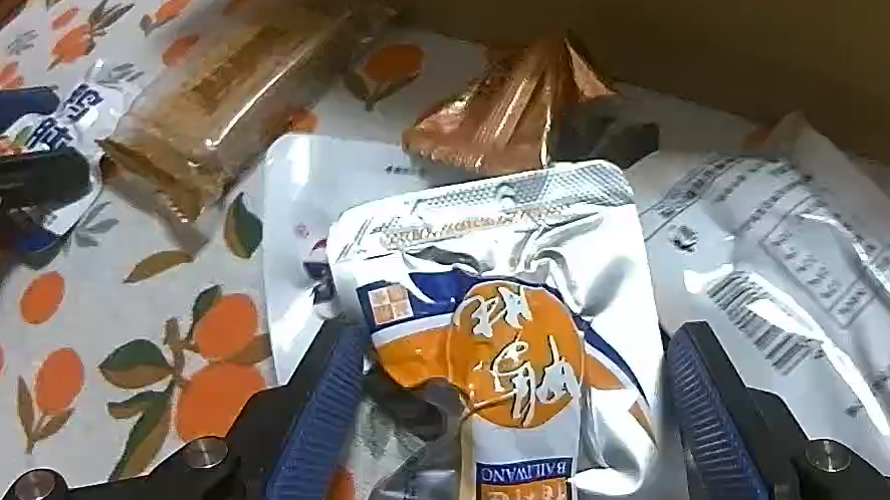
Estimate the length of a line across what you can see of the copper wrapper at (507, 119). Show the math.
Physical size ≈ 4.5 cm
Opposite edges: (454, 166), (580, 55)
Size in the image = √((580 − 454)² + (166 − 55)²) = 168 px
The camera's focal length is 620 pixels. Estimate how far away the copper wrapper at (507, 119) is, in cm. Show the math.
Depth = focal length × physical size / size in the image = 620 × 4.5 / 168 = 16.6 cm
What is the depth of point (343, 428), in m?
0.101
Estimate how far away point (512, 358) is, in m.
0.107
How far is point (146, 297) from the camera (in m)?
0.153
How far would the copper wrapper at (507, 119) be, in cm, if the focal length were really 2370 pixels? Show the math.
Depth = focal length × physical size / size in the image = 2370 × 4.5 / 168 = 63.5 cm
